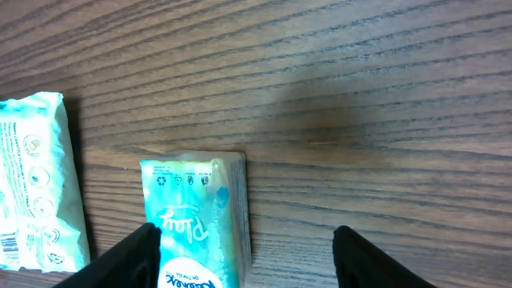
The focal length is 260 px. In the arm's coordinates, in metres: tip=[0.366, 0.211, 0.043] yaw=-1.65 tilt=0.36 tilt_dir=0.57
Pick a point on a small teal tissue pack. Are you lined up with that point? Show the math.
Small teal tissue pack: pixel (196, 220)
Going straight down, the gripper lands at: (274, 193)
Gap right in the picture ≈ -0.032 m
Gap up in the picture ≈ -0.006 m
Picture right, in the arm's axes = (cos(yaw), sin(yaw)) = (cos(-1.65), sin(-1.65)) = (-0.079, -0.997)
Picture up, in the arm's axes = (-sin(yaw), cos(yaw)) = (0.997, -0.079)
Move = gap right · picture right + gap up · picture up = -0.032 · (-0.079, -0.997) + (-0.006) · (0.997, -0.079) = (-0.003, 0.032) m
Goal = tip + move = (0.366, 0.211) + (-0.003, 0.032) = (0.363, 0.243) m
Distance to move = √((-0.003)² + 0.032²) = 0.032 m
Lined up (within 0.02 m)? 0.032 ≥ 0.02, so no
